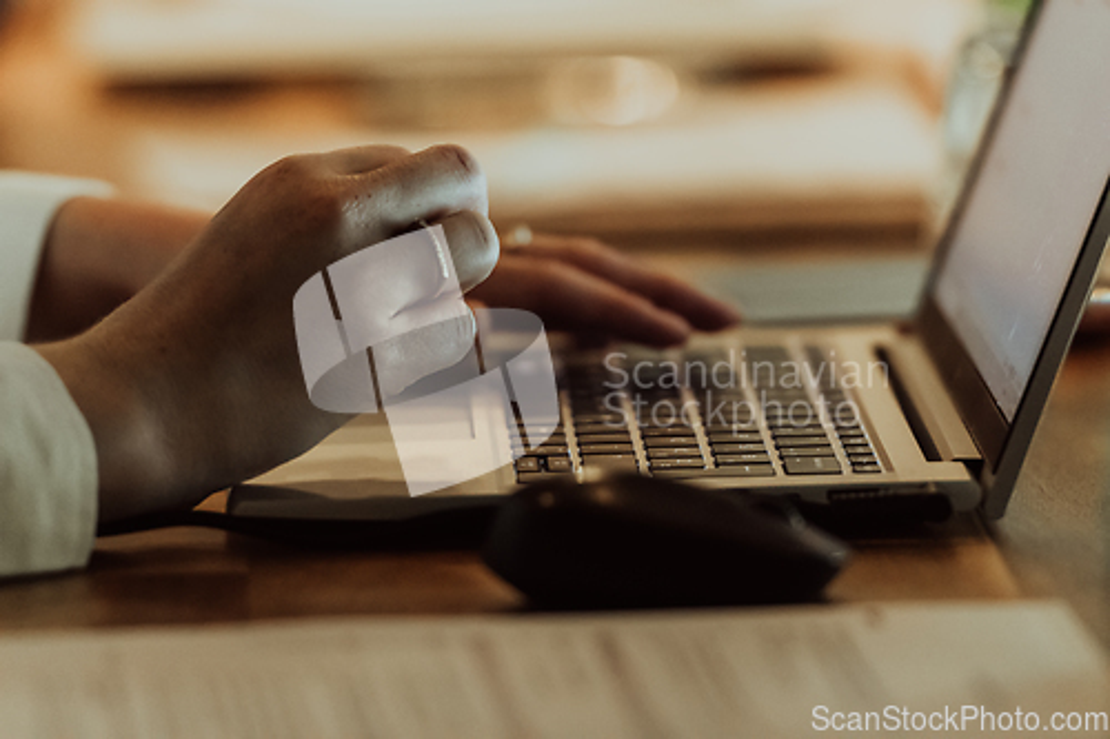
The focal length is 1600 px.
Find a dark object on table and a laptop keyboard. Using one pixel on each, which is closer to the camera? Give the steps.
Dark object on table: pixel (656, 547), depth ≈ 41.8 cm
Laptop keyboard: pixel (704, 418), depth ≈ 53.5 cm
Comparison: 41.8 < 53.5
Closer to the camera: dark object on table
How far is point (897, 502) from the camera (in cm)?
47.6
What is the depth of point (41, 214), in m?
0.605
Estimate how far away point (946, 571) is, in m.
0.463
